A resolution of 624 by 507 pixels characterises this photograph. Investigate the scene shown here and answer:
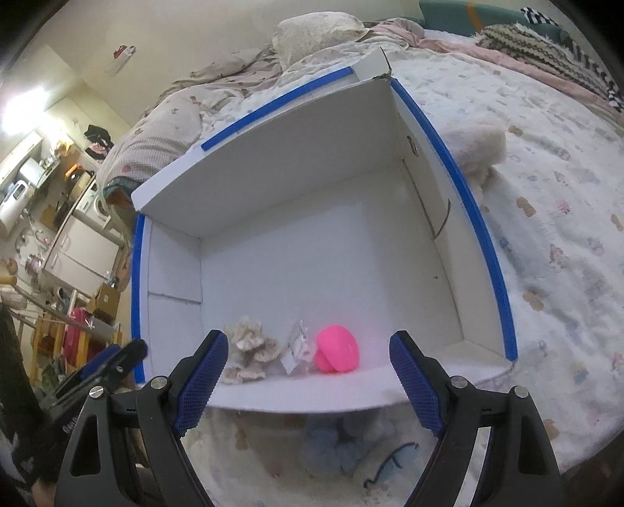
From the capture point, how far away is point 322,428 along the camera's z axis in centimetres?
17.3

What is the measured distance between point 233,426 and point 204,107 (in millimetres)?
1127

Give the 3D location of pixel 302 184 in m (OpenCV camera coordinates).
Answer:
(-0.010, -0.104, 0.277)

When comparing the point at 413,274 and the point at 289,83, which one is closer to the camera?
the point at 413,274

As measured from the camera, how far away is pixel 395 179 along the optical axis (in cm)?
24.9

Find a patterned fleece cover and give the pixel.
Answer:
(566, 254)

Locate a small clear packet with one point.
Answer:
[298,346]

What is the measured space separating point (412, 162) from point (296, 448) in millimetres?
326

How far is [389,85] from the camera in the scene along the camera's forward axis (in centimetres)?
15.1

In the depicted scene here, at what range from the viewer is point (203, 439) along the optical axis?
0.24m

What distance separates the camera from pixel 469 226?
4.60 inches

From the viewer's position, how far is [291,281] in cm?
27.5

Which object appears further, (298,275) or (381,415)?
(298,275)

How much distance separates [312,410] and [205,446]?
244 mm

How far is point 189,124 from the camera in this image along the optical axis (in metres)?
0.70

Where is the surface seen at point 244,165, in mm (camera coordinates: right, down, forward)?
(-70, -111, 231)

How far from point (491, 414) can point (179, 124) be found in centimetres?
98.4

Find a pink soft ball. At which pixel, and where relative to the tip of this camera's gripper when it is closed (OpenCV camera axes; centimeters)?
[339,348], offset (2.3, 3.1, 7.0)

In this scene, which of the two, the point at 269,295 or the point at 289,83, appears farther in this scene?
the point at 289,83

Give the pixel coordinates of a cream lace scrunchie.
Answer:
(250, 346)

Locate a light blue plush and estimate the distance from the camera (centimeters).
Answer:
[343, 448], 15.8 centimeters

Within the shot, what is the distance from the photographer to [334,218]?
0.27 metres
